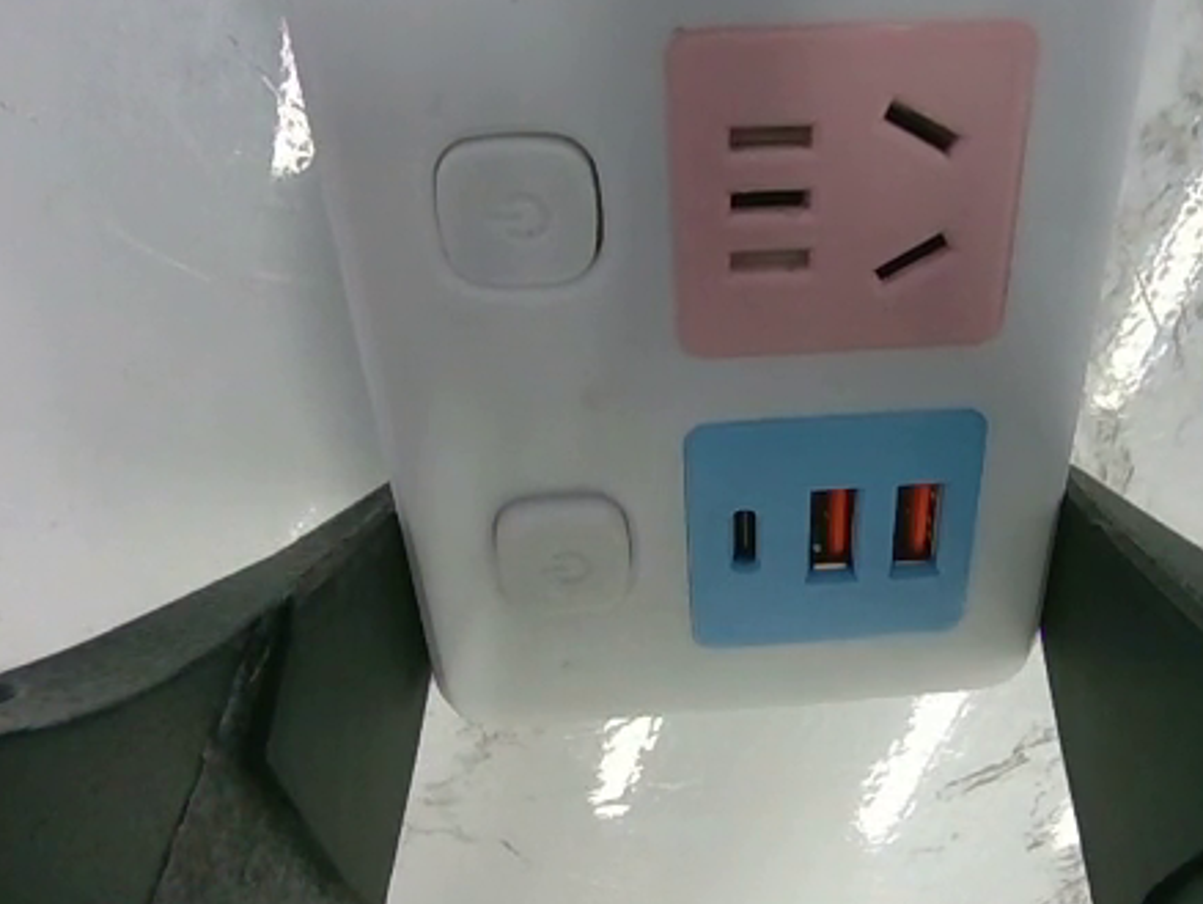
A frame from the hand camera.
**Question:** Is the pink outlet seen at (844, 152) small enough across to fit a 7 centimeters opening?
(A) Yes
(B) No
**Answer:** A

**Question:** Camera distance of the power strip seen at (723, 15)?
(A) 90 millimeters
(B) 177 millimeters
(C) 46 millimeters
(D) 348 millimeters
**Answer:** A

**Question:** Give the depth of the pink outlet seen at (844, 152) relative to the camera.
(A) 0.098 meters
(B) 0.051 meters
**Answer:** A

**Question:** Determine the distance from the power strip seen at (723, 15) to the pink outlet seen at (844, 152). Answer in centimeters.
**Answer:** 1.7 centimeters

